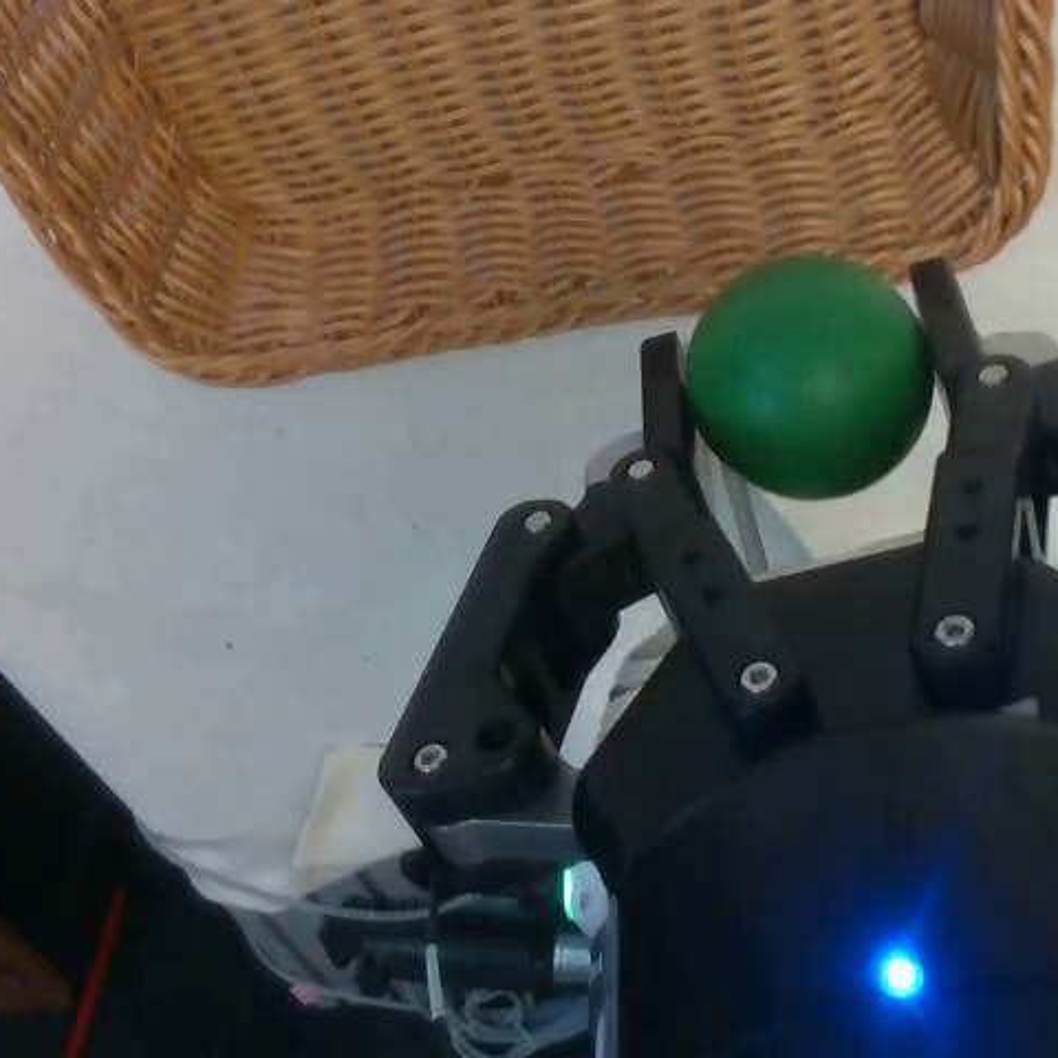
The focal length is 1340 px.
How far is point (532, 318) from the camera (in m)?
0.424
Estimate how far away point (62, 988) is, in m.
0.984
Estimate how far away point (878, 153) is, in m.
0.417
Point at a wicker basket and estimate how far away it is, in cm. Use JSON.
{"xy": [292, 188], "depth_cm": 44.7}
